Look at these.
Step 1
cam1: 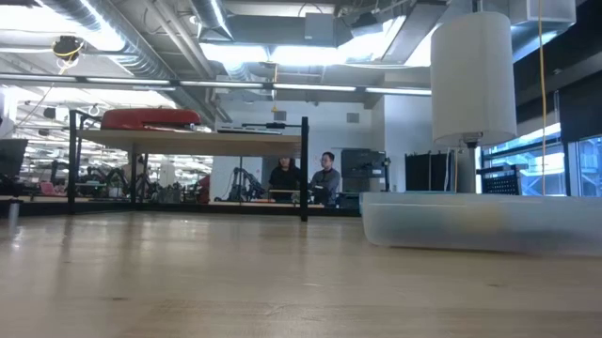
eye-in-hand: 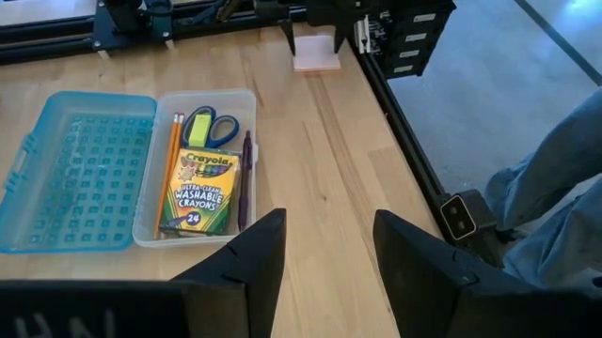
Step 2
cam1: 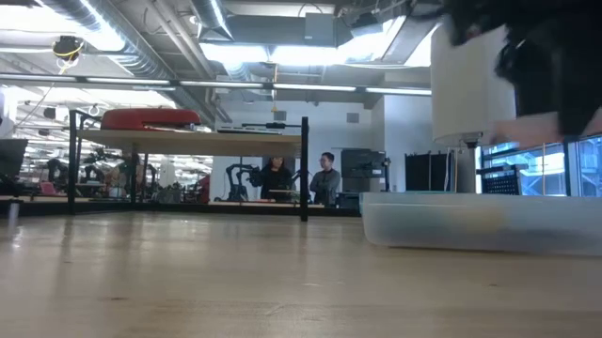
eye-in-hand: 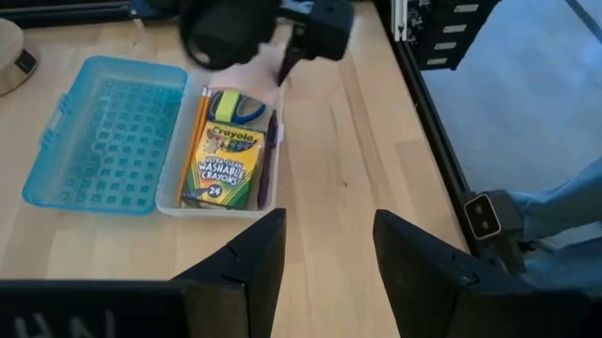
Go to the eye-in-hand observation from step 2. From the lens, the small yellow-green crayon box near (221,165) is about 349 millimetres away.
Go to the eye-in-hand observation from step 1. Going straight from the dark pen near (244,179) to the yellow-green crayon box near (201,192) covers 54 millimetres.
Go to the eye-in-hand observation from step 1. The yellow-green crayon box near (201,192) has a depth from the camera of 347 millimetres.
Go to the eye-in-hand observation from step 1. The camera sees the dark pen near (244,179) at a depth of 376 millimetres.
